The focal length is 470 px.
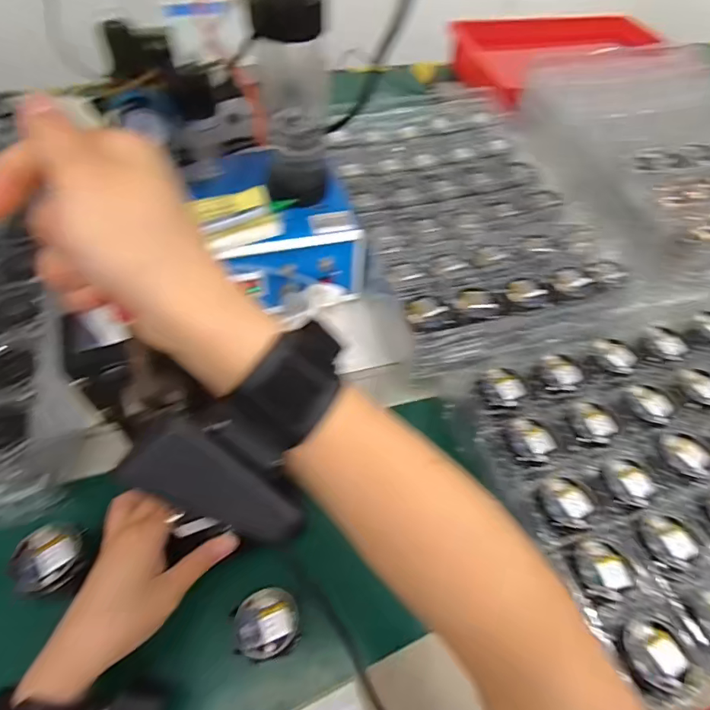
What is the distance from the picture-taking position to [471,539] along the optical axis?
0.687 ft

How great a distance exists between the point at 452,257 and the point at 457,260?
0.011 m

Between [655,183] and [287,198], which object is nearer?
[287,198]

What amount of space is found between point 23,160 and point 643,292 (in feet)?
1.861

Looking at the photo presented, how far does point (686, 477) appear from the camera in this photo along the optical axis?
43.5 centimetres

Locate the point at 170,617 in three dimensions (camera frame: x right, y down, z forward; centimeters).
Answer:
(-13.0, 18.4, 34.6)

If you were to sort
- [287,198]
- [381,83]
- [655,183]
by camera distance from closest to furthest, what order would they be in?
[287,198]
[655,183]
[381,83]

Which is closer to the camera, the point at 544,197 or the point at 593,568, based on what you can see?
the point at 593,568

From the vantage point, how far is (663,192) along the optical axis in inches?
23.41

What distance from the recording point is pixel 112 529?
0.366 meters

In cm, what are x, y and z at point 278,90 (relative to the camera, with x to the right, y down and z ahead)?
(-7.3, -25.3, 44.0)

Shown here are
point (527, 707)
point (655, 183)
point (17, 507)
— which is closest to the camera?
point (527, 707)

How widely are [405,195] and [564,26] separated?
28.15 inches

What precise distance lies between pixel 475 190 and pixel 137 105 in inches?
16.22

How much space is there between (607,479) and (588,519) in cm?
4.9

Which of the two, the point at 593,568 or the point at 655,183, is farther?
the point at 655,183

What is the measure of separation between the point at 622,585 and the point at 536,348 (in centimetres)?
22.2

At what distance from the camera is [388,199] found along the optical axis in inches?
23.97

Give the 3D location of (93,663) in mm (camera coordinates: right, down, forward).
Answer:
(-163, 191, 309)

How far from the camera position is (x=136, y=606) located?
0.333m

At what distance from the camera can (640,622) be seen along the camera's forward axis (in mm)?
356

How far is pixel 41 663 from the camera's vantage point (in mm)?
303

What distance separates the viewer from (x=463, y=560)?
211 mm
